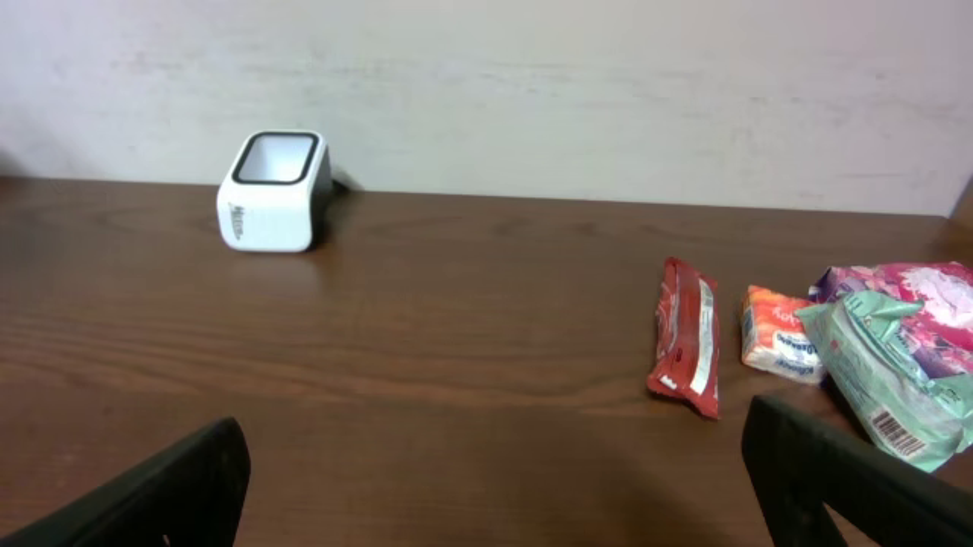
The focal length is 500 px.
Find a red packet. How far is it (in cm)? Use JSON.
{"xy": [687, 348], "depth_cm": 34.1}
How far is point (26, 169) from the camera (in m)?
0.62
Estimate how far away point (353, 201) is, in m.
0.59
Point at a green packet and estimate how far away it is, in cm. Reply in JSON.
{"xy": [914, 409], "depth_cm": 27.0}
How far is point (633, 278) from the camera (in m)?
0.46
